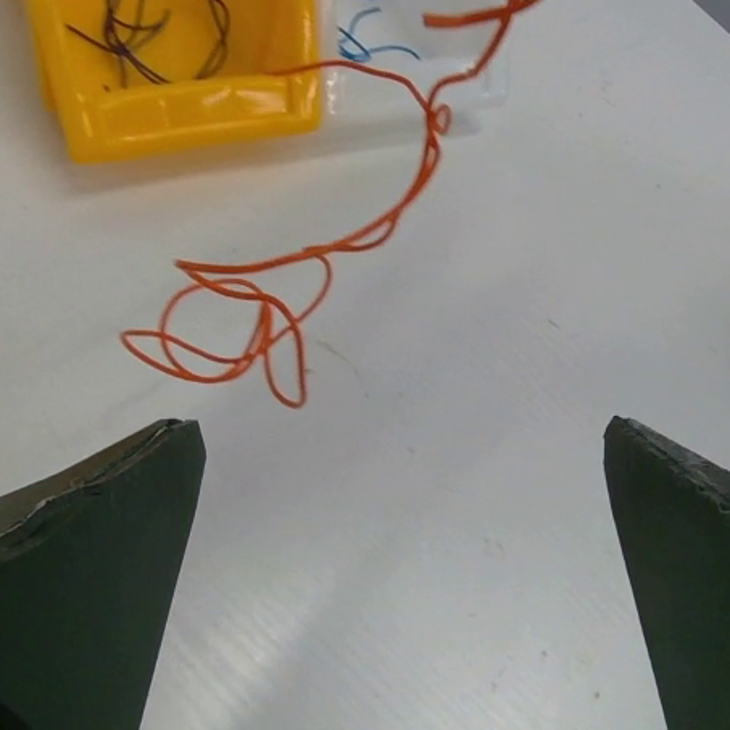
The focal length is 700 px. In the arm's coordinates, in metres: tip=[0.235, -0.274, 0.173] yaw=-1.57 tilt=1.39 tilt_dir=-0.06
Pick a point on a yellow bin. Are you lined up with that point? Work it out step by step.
Yellow bin: pixel (129, 116)
Spot straight below the gripper: (267, 577)
Gap right in the picture: about -0.087 m
Gap up in the picture: about 0.180 m
Picture right, in the arm's axes = (cos(yaw), sin(yaw)) = (cos(-1.57), sin(-1.57)) = (0.001, -1.000)
Picture up, in the arm's axes = (-sin(yaw), cos(yaw)) = (1.000, 0.001)
Move = gap right * picture right + gap up * picture up = -0.087 * (0.001, -1.000) + 0.180 * (1.000, 0.001) = (0.180, 0.087) m
Goal = tip + move = (0.235, -0.274) + (0.180, 0.087) = (0.415, -0.187) m
Distance to move = sqrt(0.180^2 + 0.087^2) = 0.200 m
Lined up (within 0.02 m)? 0.200 >= 0.02, so no
